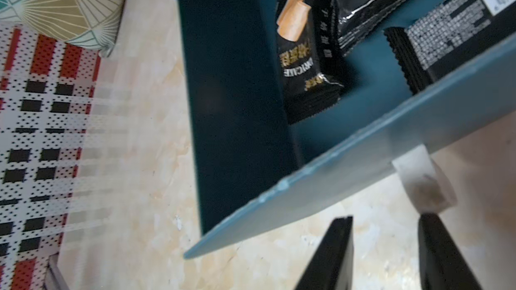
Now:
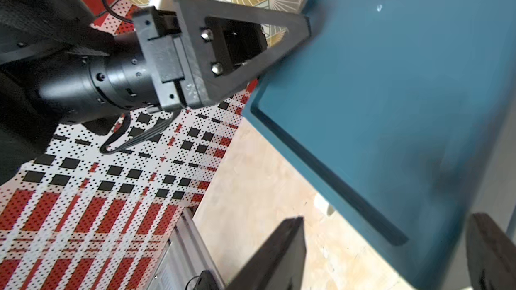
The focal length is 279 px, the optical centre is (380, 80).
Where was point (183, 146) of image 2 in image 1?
[7, 179]
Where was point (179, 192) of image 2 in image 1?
[30, 240]
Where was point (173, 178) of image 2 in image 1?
[8, 226]
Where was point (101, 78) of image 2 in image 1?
out of view
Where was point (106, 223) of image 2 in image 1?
out of view
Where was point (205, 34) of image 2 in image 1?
out of view
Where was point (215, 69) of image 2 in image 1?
out of view
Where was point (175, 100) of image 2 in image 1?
out of view
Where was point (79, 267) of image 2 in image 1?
out of view
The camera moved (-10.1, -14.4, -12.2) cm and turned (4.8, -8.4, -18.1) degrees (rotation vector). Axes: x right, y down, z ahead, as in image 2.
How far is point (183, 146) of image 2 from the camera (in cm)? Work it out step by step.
Match in image 1: (7, 179)
Lens distortion: small, but non-square pixels can throw off triangulation
Depth ≈ 67.4 cm
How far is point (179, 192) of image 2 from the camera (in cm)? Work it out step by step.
Match in image 1: (30, 240)
Lens distortion: small, but non-square pixels can throw off triangulation
Depth ≈ 68.1 cm
